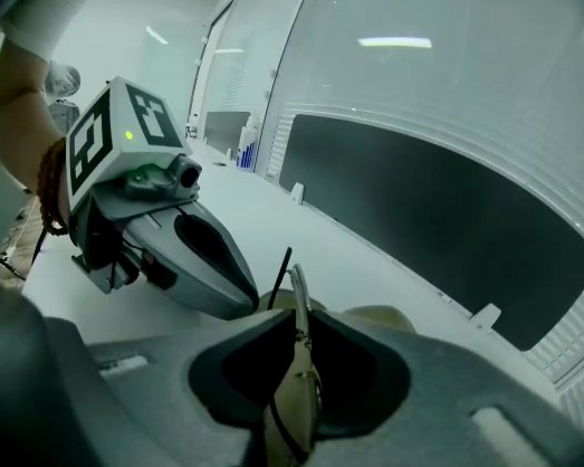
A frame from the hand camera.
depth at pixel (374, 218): 32.9 cm
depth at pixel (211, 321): 16.5 cm
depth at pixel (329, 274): 26.9 cm
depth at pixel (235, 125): 70.7 cm
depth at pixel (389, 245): 31.6 cm
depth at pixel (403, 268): 29.8 cm
